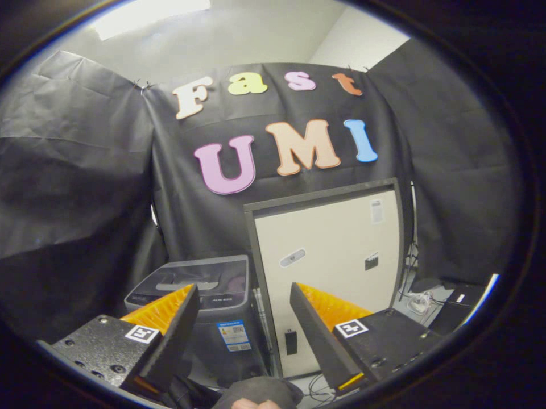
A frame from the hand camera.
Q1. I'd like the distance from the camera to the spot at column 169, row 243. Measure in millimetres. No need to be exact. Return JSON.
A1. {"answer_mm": 398}

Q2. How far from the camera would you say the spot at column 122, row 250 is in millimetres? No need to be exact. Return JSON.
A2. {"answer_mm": 322}

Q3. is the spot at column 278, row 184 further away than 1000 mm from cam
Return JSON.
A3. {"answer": false}

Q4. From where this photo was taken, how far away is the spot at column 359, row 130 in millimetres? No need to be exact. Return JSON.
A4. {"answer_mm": 411}

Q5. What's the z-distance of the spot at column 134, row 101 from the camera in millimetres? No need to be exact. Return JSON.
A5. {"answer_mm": 324}

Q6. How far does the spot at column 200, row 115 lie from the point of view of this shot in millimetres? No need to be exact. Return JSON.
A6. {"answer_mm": 388}

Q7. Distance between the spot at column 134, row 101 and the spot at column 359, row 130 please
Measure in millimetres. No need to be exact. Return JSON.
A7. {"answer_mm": 606}

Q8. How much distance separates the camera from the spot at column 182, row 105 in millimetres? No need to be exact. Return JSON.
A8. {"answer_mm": 375}

